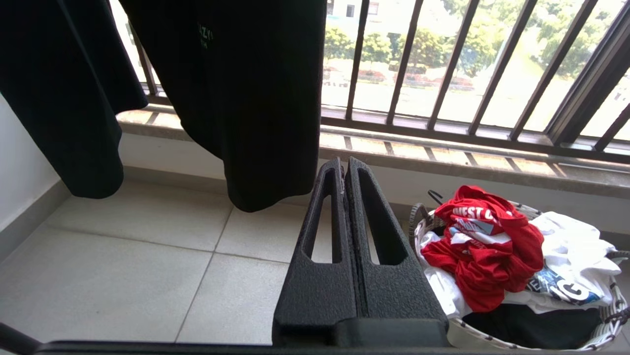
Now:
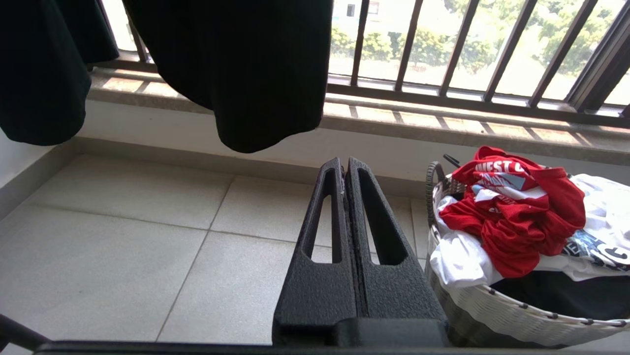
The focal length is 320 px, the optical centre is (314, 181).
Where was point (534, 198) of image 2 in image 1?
[500, 244]
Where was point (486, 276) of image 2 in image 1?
[458, 310]
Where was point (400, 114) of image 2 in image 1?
[392, 145]
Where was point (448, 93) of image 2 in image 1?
[435, 126]
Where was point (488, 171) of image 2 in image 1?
[463, 216]
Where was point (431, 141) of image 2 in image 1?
[420, 171]
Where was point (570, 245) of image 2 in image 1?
[533, 282]
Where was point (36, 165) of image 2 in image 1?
[52, 190]
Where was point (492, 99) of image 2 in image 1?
[476, 132]
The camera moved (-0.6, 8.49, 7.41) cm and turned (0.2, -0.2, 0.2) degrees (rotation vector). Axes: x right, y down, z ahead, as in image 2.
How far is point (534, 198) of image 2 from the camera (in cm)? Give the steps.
In image 1: (500, 244)
Lens distortion: small
Without the rotation = (500, 244) rotated by (-0.2, 0.2, -0.2) degrees = (502, 245)
Parallax in y = 245 - 198 = 47 px
Pixels from centre = 245 - 181 = 64 px
Depth = (focal length × move down - pixels from centre × move ahead) / parallax = (320 × 8.49 - 64 × 7.41) / 47 = (2716.8 - 474.24) / 47 = 2242.56 / 47 = 47.7 cm
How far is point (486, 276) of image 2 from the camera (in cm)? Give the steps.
In image 1: (458, 310)
Lens distortion: small
Without the rotation = (458, 310) rotated by (-0.2, 0.2, -0.2) degrees = (460, 311)
Parallax in y = 311 - 276 = 35 px
Pixels from centre = 311 - 181 = 130 px
Depth = (focal length × move down - pixels from centre × move ahead) / parallax = (320 × 8.49 - 130 × 7.41) / 35 = (2716.8 - 963.3) / 35 = 1753.5 / 35 = 50.1 cm
